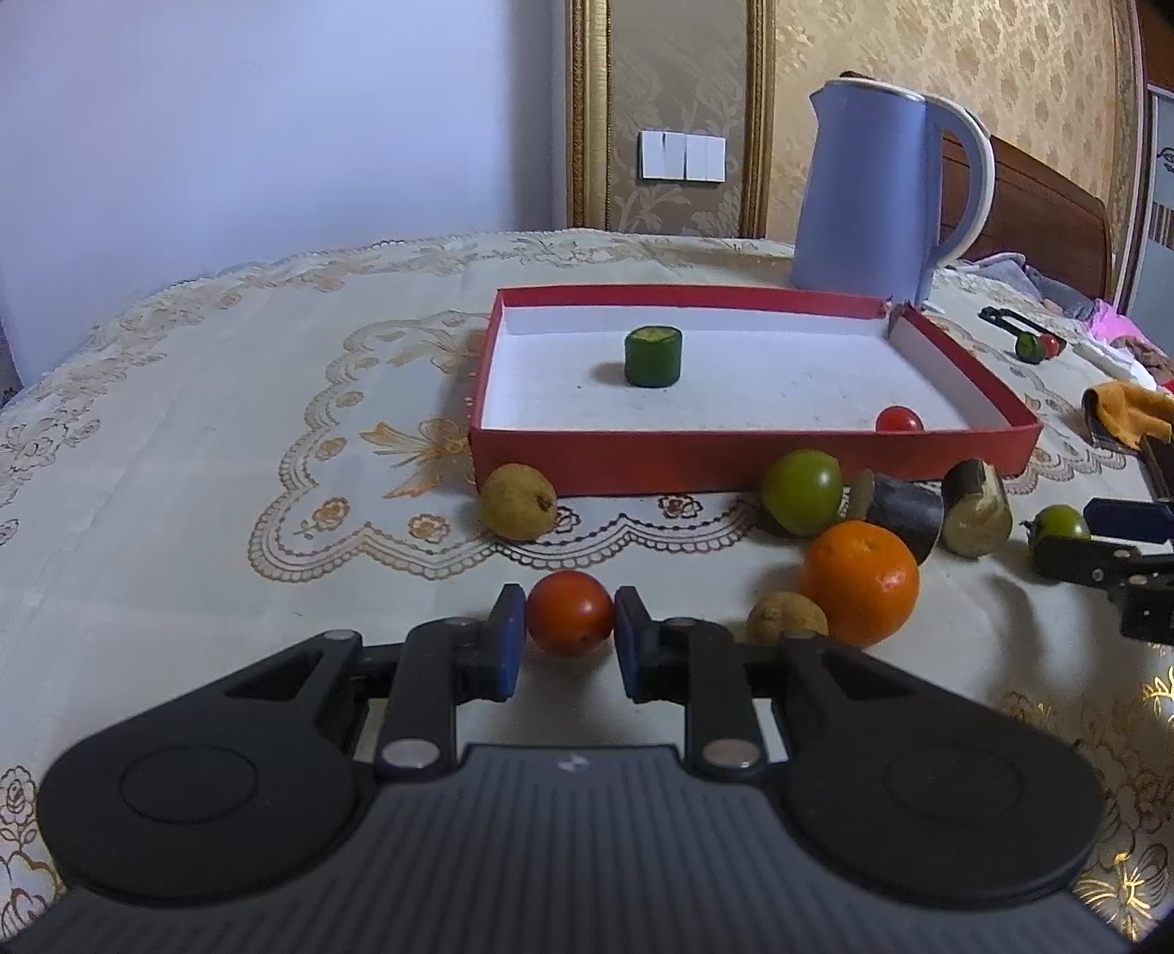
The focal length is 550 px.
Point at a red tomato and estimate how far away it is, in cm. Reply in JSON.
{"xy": [569, 604], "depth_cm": 13.9}
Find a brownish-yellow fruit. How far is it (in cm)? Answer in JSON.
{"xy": [519, 505], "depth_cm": 20.2}
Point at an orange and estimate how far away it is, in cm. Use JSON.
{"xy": [858, 574], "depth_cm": 15.7}
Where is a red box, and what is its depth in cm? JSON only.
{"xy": [776, 365], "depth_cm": 34.1}
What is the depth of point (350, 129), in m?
0.77
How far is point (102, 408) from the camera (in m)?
0.31
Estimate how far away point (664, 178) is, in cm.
88.6
